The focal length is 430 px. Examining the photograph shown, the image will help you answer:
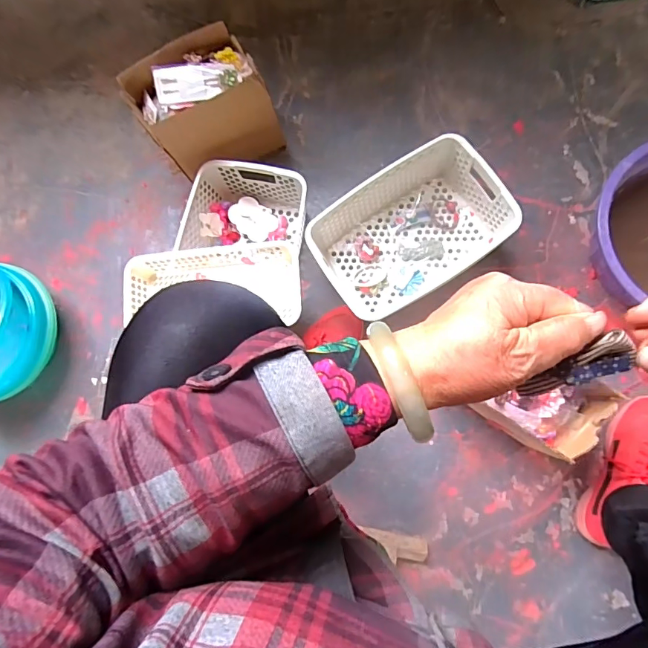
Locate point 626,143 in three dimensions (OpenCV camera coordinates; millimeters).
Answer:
(541, -321, 767)

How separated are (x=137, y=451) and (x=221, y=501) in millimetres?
52

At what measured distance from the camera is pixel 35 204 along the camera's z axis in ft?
2.844

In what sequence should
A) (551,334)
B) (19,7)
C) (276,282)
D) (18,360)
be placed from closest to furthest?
1. (551,334)
2. (276,282)
3. (18,360)
4. (19,7)

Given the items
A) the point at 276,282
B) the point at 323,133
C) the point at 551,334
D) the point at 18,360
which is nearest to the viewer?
the point at 551,334

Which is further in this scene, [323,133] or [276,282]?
[323,133]

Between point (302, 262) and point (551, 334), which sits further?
point (302, 262)

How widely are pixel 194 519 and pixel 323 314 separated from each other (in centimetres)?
54.5

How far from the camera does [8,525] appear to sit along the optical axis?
0.633ft

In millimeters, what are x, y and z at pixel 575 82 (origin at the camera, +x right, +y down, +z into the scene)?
(466, -446, 798)

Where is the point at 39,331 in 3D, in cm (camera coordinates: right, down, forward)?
(-47.4, 1.3, 73.0)

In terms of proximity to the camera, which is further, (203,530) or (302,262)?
(302,262)

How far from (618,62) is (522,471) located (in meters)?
0.768

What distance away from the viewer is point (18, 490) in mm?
214

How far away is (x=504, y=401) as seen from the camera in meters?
0.576

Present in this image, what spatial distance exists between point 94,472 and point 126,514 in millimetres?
27

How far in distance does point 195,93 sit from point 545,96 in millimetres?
626

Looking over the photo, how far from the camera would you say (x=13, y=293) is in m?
0.704

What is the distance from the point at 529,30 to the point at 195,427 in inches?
38.13

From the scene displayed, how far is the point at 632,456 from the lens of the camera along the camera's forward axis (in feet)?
2.010

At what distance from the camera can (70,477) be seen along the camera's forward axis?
21.8cm

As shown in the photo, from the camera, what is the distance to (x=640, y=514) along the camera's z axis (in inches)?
20.09

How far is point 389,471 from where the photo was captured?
2.308 ft
